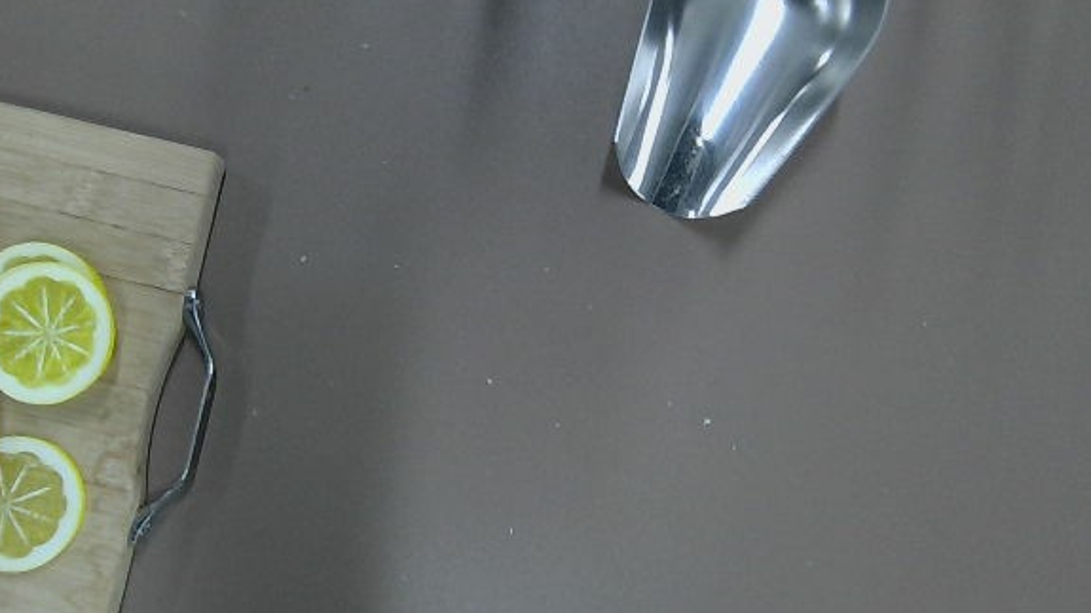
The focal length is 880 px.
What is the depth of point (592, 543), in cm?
40.4
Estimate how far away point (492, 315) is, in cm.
40.7
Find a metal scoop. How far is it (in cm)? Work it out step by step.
Pixel: (748, 57)
Opposite edges: (644, 18), (843, 84)
Size in the image = √((843 - 644)² + (84 - 18)²) = 210 px
Real size ≈ 9.2 cm
Distance from the camera = focal length · real size / size in the image = 880 · 9.2 / 210 = 38.6 cm
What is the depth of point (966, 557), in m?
0.408
